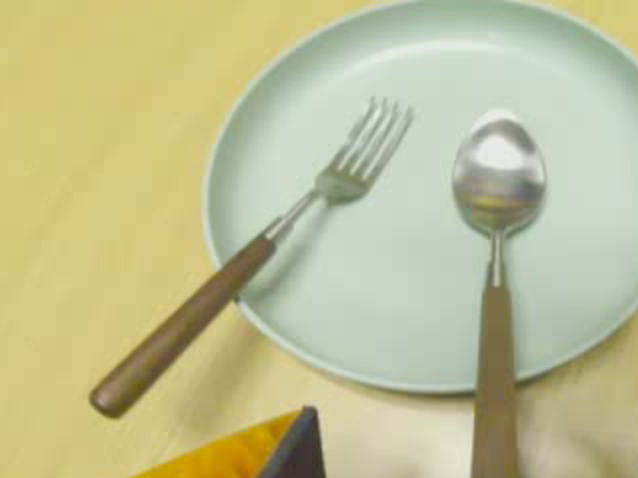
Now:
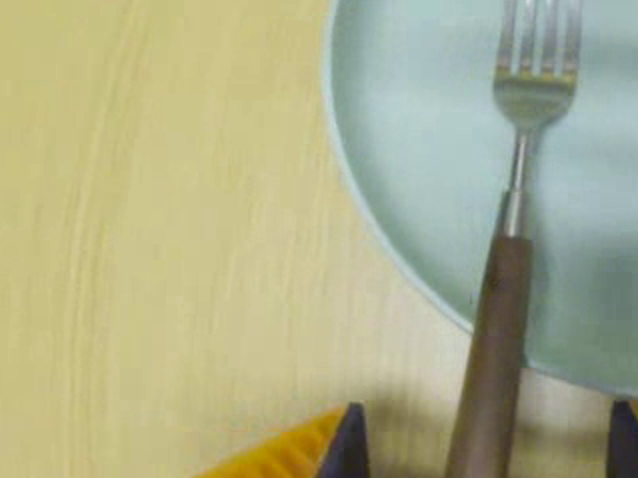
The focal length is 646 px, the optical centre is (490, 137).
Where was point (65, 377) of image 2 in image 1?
out of view
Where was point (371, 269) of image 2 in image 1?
[189, 258]
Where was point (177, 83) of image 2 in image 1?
[143, 123]
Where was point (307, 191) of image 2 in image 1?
[179, 205]
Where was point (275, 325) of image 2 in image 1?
[122, 274]
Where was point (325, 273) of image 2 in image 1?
[164, 253]
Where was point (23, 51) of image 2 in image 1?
[66, 73]
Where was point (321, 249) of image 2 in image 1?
[169, 239]
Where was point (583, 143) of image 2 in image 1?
[339, 219]
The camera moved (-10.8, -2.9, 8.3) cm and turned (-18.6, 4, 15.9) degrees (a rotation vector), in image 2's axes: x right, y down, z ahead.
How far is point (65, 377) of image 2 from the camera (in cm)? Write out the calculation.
Same point in image 1: out of view, so can't triangulate
Depth by eye ≈ 17.6 cm
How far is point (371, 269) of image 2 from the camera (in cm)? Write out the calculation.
Same point in image 1: (189, 258)
Lens distortion: too large to triangulate
Depth by eye ≈ 18.2 cm
